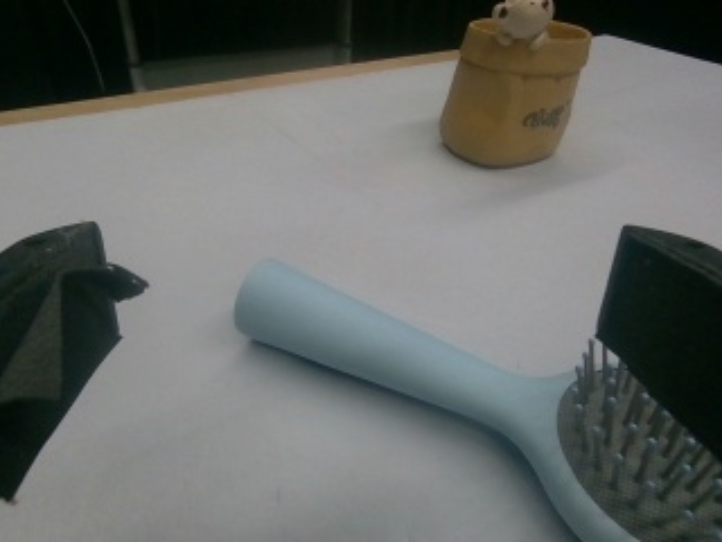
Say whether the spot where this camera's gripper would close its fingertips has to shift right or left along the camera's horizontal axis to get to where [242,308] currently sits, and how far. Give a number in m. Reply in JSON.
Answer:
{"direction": "left", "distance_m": 0.041}

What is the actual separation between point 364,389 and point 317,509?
0.046 meters

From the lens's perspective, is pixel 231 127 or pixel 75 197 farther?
pixel 231 127

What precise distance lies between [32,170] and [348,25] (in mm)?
1680

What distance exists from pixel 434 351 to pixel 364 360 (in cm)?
2.4

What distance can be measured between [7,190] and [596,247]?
321 millimetres

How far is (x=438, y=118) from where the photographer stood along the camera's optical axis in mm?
395

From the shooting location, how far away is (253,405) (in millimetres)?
164

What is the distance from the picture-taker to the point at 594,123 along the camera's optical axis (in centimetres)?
40.8

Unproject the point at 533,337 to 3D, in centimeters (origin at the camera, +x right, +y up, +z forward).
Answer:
(6.9, -2.7, 19.9)

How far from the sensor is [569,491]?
0.453 ft

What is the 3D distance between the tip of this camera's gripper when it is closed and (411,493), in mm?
80

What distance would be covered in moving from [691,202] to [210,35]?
160.3cm

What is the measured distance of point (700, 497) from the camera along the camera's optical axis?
0.107 m

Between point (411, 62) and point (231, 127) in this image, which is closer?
point (231, 127)

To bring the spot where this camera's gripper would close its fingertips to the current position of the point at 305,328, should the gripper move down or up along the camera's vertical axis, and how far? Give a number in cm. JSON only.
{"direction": "down", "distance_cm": 2.4}

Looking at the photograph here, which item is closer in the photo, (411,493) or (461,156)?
(411,493)

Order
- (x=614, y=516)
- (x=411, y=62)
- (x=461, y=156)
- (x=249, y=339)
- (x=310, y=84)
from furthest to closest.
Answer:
(x=411, y=62) > (x=310, y=84) > (x=461, y=156) > (x=249, y=339) > (x=614, y=516)

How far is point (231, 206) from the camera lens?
26.5 centimetres

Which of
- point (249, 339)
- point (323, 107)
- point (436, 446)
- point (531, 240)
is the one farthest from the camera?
point (323, 107)

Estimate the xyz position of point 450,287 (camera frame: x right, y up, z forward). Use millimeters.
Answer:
(39, -8, 221)

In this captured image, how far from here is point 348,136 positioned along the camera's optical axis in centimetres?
35.4

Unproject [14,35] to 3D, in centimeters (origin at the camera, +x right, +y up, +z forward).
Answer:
(-92.2, 62.8, 124.6)

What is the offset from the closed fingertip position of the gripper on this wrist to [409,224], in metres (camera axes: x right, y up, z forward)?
(0.027, 0.020, 0.155)

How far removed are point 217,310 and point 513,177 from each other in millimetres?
210

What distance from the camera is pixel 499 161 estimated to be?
1.041 ft

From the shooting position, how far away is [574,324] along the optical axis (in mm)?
208
